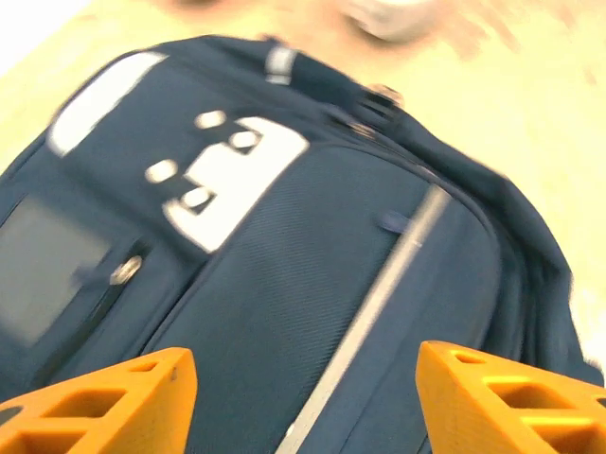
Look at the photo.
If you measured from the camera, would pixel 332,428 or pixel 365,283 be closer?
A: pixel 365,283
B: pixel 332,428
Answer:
B
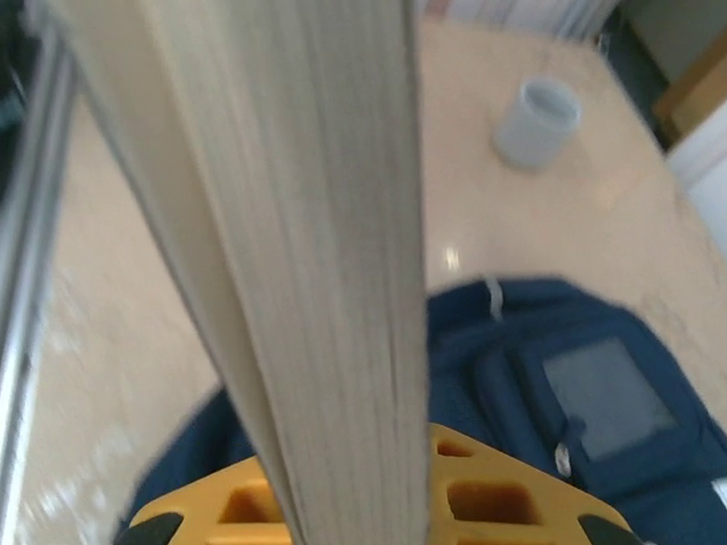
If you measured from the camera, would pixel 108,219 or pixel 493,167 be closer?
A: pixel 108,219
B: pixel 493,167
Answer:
A
